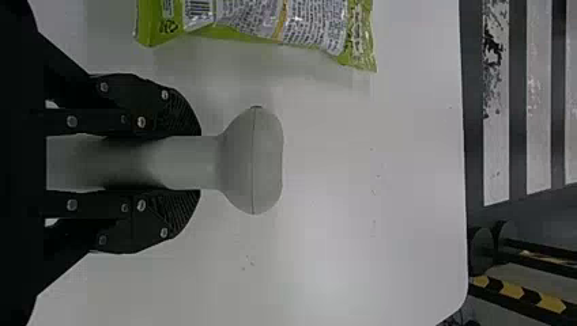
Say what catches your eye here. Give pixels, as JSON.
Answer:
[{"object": "scanner", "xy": [252, 163]}]

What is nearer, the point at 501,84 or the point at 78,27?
the point at 78,27

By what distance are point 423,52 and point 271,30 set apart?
10.56 inches

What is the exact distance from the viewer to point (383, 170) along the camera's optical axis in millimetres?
367

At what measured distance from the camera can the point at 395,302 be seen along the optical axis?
38.2 centimetres

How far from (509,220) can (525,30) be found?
155.9 centimetres

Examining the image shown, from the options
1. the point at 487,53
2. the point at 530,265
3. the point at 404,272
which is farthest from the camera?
the point at 487,53

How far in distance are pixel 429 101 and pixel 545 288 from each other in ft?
6.88

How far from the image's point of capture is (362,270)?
0.35 metres

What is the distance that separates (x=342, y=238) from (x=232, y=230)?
5.21 inches

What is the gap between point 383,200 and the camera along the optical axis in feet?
1.20

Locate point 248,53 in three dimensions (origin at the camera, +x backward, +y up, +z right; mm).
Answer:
(-266, 98, -40)

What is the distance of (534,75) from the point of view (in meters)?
2.50

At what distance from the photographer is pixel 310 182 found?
0.31 m

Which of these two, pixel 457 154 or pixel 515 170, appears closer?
pixel 457 154

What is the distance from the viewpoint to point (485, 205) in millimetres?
2073

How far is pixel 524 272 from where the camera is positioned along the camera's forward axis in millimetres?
1945

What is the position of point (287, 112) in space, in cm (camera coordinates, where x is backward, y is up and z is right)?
(-29.0, 4.9, -0.5)
